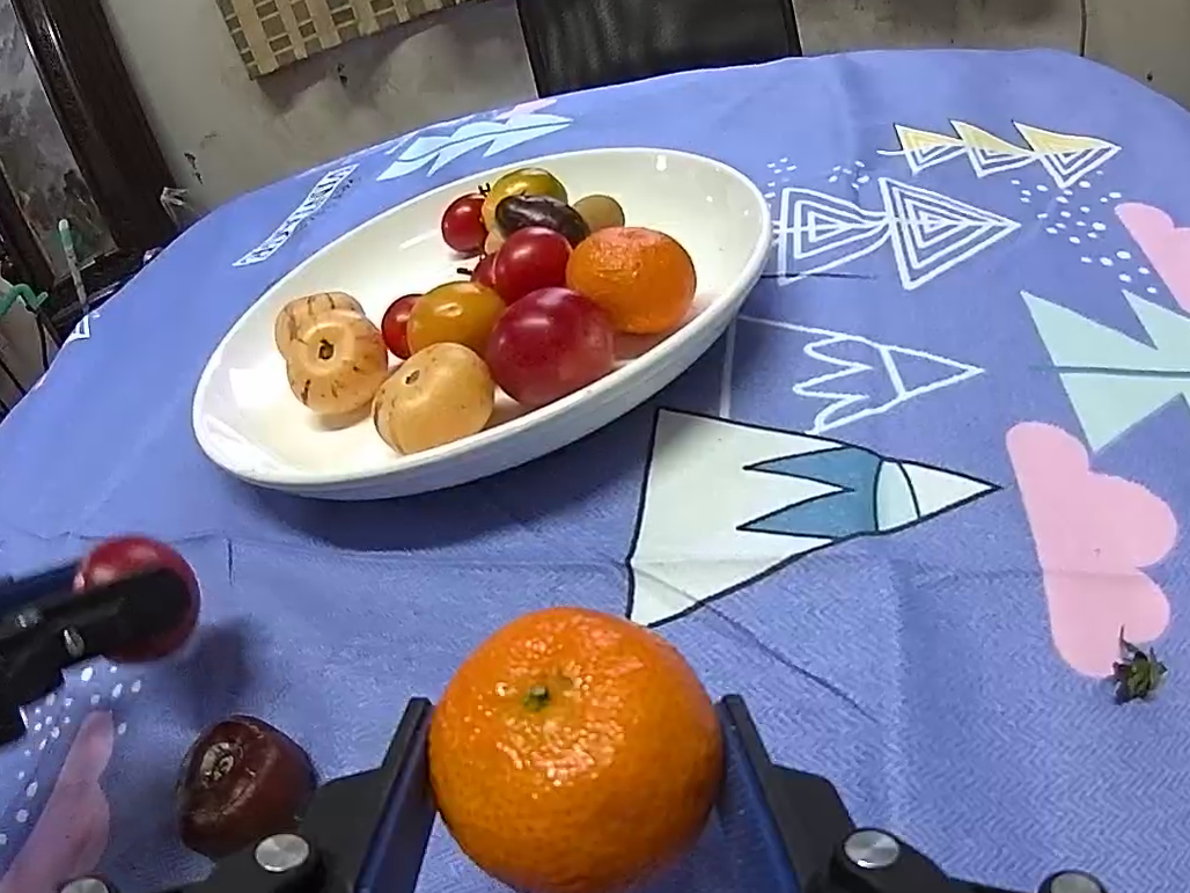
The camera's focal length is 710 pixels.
As the camera sees it, getting the orange @ (573,743) to the red tomato @ (553,341) takes a move of 7 mm left, 88 mm up and 123 mm forward.
In image terms, the vertical direction the plate @ (251,424) must move to reach the orange @ (573,743) is down.
The red tomato @ (553,341), compared to the blue patterned cloth @ (1049,387), appears on the left side in the image.
